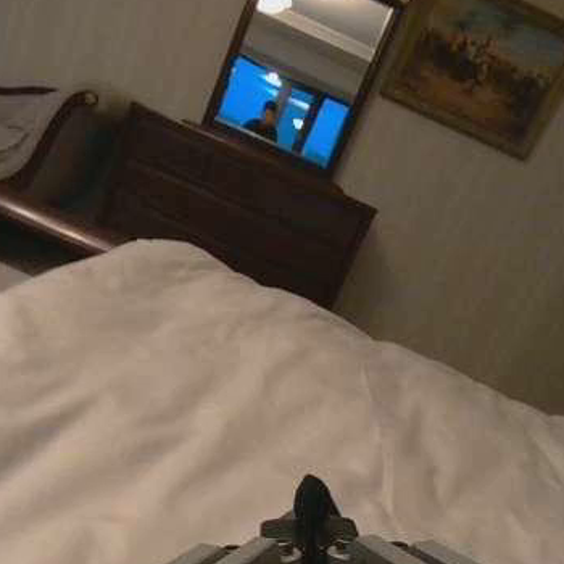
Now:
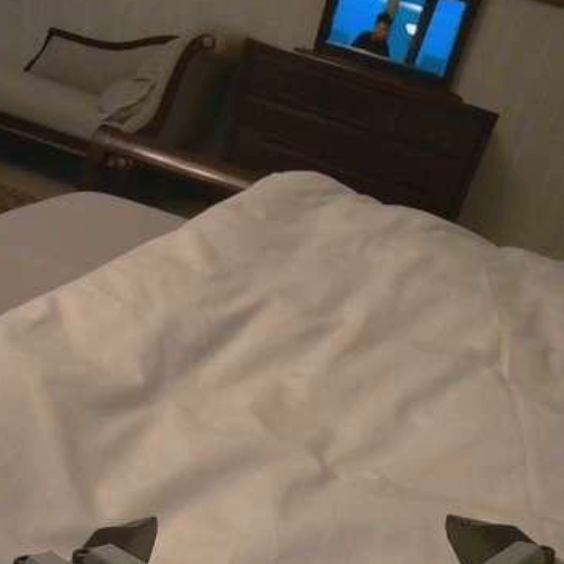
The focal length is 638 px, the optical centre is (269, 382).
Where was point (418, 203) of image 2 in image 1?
[297, 288]
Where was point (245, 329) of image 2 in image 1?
[52, 442]
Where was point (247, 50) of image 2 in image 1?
[132, 115]
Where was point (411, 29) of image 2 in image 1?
[298, 124]
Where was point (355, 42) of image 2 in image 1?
[243, 125]
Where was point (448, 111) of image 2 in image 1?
[330, 201]
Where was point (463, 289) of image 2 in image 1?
[340, 391]
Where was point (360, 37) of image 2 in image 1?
[248, 122]
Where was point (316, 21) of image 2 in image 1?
[206, 98]
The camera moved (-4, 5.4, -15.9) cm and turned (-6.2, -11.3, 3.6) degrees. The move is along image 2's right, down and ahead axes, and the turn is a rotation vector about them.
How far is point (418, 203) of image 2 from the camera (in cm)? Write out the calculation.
Same point in image 1: (297, 288)
Lens distortion: small
With the camera's turn undone = (297, 288) rotated by (6.2, 11.3, -3.6) degrees = (419, 206)
Shift in y = 206 - 203 = 3 px, too small to triangulate
Estimated depth: about 289.4 cm
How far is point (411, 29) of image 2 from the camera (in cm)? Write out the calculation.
Same point in image 1: (298, 124)
Lens distortion: small
With the camera's turn undone = (298, 124) rotated by (6.2, 11.3, -3.6) degrees = (412, 25)
Shift in y = 25 - 29 = -4 px, too small to triangulate
Estimated depth: about 303.5 cm
